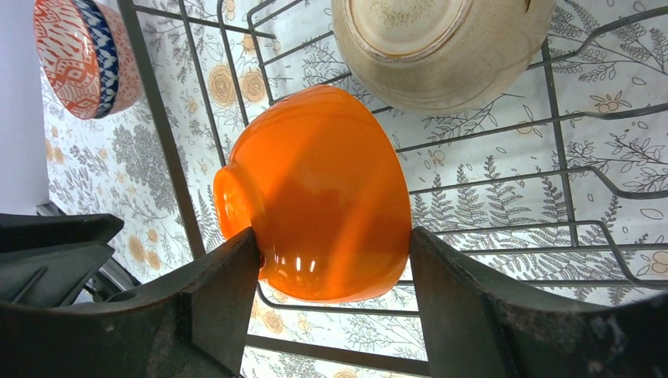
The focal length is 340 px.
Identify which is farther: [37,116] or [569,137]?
[37,116]

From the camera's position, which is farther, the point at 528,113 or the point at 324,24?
the point at 324,24

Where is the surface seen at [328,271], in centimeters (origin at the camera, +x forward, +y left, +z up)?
(14.0, 0.4, -3.2)

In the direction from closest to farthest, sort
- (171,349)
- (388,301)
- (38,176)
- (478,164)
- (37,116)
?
(171,349), (478,164), (388,301), (37,116), (38,176)

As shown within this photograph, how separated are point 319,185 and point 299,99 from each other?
0.151ft

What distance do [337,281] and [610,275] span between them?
18.2 centimetres

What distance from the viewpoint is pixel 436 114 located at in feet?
0.644

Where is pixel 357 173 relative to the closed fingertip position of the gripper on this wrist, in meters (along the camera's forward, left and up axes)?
(-0.013, -0.009, 0.026)

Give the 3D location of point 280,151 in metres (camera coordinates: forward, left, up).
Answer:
(0.140, 0.023, 0.017)

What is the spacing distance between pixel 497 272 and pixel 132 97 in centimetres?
38.0

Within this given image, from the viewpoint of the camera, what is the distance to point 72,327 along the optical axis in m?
0.045

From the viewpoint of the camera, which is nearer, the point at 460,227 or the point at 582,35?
the point at 582,35

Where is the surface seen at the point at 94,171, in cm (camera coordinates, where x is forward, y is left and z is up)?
(50.2, 36.2, 3.2)

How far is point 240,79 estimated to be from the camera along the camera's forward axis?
1.043ft

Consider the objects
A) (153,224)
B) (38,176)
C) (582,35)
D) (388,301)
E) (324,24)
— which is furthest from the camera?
(38,176)

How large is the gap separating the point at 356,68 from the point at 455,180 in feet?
0.374

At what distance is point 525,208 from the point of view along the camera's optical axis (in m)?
0.222

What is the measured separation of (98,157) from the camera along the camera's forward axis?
48.5 cm

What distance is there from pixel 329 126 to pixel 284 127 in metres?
0.020

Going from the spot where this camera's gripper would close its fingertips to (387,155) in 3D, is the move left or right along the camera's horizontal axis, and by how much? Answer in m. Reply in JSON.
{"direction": "right", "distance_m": 0.022}

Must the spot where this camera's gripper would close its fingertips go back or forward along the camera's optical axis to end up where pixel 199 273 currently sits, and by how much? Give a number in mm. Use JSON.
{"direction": "back", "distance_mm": 58}

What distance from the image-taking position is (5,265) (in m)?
0.193

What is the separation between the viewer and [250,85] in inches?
12.35

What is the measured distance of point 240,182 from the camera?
5.73 inches

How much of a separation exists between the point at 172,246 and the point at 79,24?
0.860 feet

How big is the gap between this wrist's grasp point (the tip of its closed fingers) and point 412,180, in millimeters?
125

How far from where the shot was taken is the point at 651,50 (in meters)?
0.175
